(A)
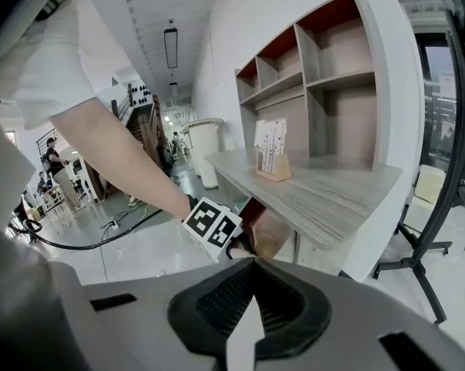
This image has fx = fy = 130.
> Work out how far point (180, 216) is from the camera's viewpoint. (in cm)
Depth: 27.0cm.
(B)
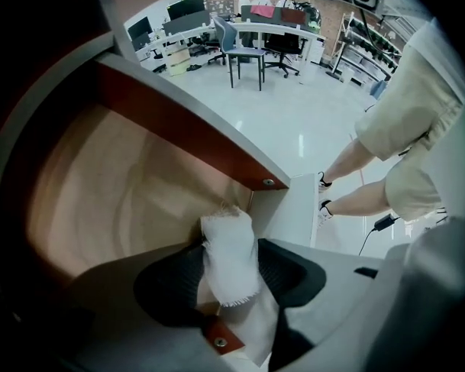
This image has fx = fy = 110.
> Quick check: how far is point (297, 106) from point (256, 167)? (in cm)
Somewhere around 143.3cm.
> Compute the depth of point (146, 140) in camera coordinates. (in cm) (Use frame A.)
Point (146, 140) sits about 240.6cm away.
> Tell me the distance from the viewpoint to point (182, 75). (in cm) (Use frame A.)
305.3cm or so.
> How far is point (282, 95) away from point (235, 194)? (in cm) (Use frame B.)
Somewhere around 157.3cm.
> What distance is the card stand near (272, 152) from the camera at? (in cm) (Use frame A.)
I'd say 31.8cm.
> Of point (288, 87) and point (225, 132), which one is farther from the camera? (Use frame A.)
Probably point (225, 132).
